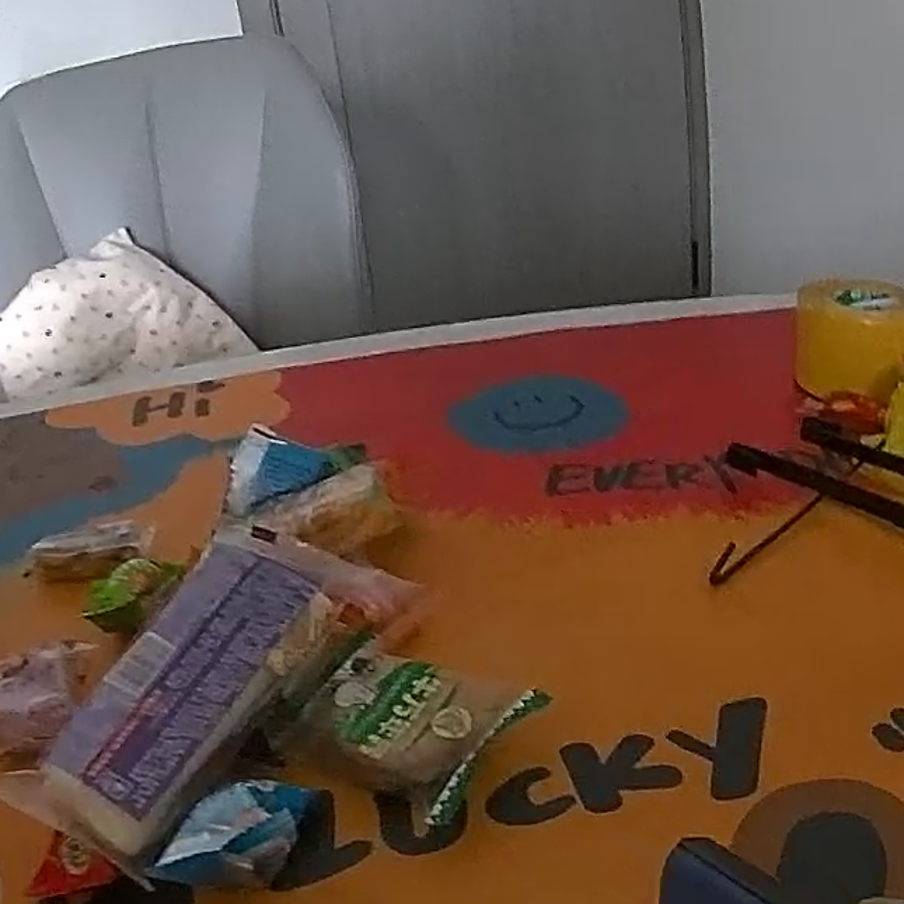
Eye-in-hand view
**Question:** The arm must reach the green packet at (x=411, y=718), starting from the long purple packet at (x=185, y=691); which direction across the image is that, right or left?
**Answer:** right

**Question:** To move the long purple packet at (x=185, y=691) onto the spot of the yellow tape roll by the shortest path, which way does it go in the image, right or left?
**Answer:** right

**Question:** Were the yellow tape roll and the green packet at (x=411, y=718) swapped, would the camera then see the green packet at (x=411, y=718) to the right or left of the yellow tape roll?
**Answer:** right

